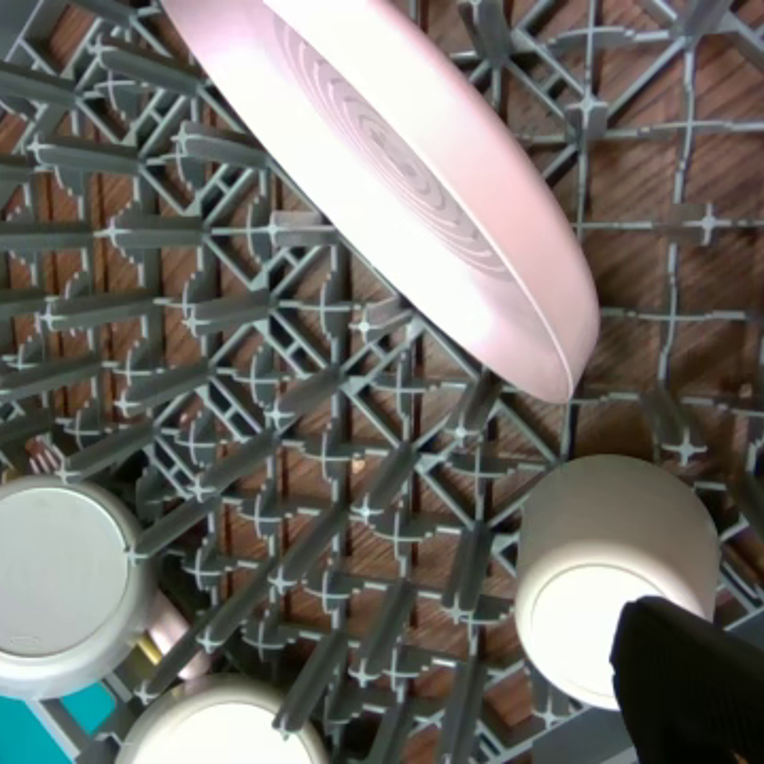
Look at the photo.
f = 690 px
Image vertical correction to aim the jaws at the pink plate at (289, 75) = up
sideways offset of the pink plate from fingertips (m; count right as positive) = -0.002
